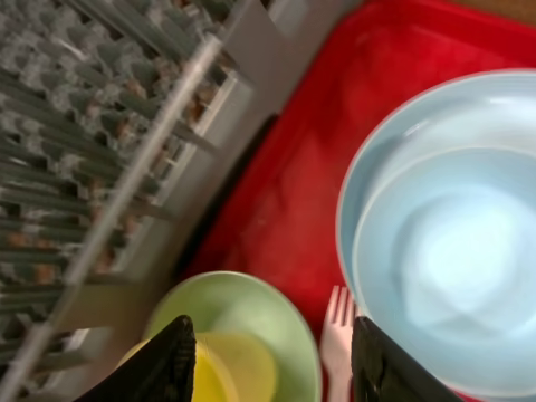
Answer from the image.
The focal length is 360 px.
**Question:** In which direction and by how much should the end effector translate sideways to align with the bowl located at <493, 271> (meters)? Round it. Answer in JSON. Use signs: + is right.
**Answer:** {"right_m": 0.13}

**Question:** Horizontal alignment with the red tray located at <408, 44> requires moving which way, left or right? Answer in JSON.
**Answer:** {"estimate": "right"}

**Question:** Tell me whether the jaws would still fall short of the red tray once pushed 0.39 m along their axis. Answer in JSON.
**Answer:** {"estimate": false}

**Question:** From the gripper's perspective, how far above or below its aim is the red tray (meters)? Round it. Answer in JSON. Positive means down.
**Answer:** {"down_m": -0.07}

